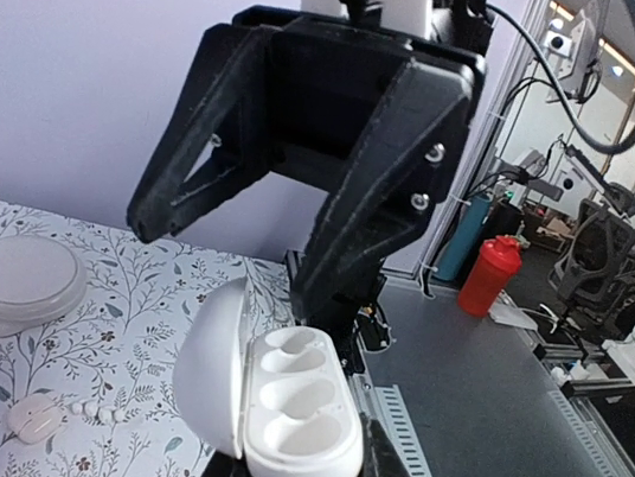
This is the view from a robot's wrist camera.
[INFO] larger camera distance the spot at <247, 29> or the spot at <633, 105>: The spot at <633, 105>
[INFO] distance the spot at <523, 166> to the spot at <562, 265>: 2081mm
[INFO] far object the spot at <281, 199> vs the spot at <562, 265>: The spot at <562, 265>
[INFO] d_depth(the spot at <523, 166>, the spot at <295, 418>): 675mm
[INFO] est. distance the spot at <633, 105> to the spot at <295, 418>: 5333mm
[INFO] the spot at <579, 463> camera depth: 472mm
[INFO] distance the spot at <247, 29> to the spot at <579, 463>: 698mm
